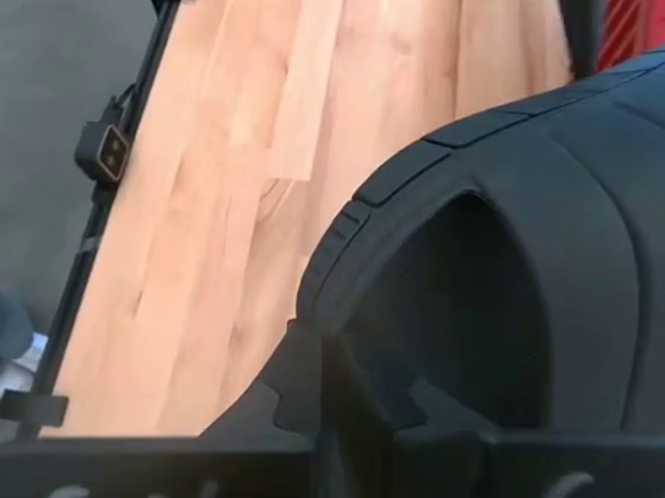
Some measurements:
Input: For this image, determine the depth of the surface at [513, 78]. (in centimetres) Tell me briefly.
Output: 53 centimeters or so.
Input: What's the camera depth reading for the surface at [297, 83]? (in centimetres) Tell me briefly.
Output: It's 53 centimeters away.
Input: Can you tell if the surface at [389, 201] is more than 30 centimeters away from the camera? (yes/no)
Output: No.
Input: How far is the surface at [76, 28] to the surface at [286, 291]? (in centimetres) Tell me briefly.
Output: My estimate is 174 centimeters.
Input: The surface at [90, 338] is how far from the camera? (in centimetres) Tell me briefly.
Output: 42 centimeters, roughly.
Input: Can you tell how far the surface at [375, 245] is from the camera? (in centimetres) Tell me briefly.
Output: About 11 centimeters.
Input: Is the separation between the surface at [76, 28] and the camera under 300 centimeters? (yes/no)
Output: Yes.
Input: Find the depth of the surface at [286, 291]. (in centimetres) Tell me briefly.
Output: Close to 44 centimeters.
